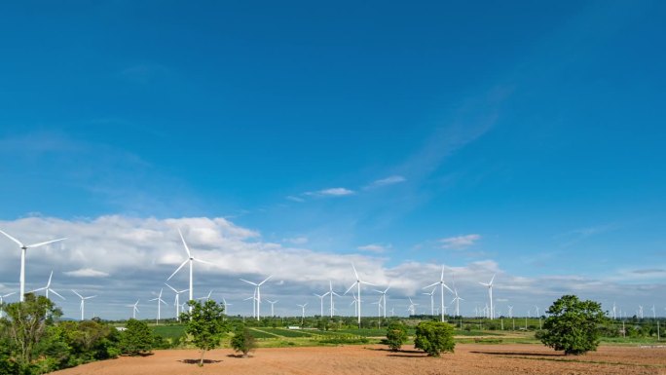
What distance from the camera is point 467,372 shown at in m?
65.0

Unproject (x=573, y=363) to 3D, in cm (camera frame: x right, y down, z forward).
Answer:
(3455, 2537, 7525)

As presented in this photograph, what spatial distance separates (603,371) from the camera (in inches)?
2512

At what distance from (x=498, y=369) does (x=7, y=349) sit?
209 ft

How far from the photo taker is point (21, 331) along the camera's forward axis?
219 ft

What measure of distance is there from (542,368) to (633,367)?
12.5 meters

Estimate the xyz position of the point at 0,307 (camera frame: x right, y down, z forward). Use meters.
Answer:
(-41.99, 15.12, 66.00)

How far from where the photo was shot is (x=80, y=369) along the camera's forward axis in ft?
255

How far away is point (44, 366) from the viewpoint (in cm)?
7269

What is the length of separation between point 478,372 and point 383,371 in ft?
39.3

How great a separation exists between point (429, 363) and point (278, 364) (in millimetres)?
22896

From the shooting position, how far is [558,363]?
75625 millimetres

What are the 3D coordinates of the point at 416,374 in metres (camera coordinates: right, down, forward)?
(10.12, 22.73, 63.56)

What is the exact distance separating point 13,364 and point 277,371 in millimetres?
33540

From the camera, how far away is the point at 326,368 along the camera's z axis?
73.1 m

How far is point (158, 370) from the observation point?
7406 cm

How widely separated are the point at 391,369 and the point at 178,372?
28.8 m

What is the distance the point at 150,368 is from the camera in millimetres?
77500
